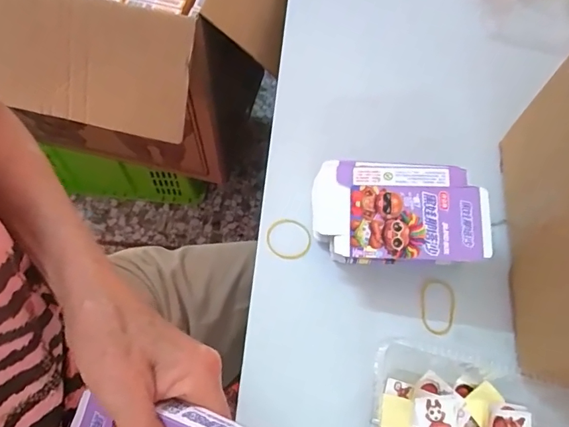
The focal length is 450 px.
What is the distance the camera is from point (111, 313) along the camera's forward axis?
24.0 cm

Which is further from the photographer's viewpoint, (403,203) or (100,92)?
(100,92)

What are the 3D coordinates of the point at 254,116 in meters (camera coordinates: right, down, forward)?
(-0.090, -0.295, 1.367)

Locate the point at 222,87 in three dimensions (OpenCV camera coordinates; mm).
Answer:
(-184, -376, 1347)

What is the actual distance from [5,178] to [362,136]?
1.514 feet

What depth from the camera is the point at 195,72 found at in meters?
0.76

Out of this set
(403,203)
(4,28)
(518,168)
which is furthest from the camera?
(4,28)

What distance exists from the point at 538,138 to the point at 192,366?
14.95 inches

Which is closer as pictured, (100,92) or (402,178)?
(402,178)

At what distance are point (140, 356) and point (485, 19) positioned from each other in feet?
1.91

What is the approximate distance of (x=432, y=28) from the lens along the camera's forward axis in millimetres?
596

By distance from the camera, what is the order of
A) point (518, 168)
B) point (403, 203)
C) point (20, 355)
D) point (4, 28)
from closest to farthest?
point (20, 355)
point (403, 203)
point (518, 168)
point (4, 28)

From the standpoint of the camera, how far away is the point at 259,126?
137.7 cm

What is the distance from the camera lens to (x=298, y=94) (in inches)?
25.87

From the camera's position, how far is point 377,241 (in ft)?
1.30

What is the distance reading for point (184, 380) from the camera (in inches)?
9.21

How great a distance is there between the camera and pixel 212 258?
573 mm

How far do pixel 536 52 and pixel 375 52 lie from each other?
7.80 inches

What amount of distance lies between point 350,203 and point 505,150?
203mm

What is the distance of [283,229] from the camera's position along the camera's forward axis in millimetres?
458

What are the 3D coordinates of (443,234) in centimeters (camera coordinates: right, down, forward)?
(13.9, 1.8, 39.0)

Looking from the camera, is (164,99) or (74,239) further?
(164,99)

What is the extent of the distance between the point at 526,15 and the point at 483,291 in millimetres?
374
